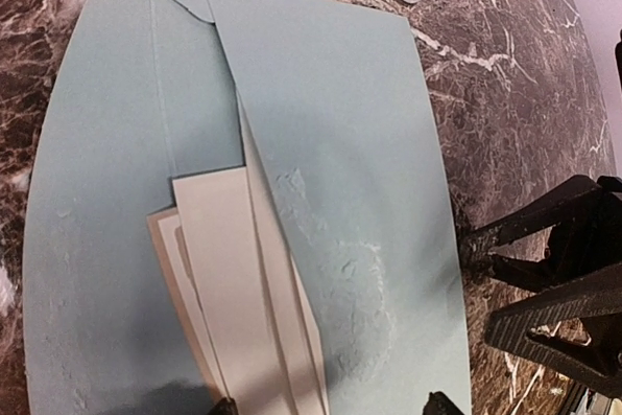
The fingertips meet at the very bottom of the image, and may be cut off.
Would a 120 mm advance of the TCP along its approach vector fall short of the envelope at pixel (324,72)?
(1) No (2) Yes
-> (1)
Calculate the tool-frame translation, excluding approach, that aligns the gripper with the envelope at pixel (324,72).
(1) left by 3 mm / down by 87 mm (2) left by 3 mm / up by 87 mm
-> (2)
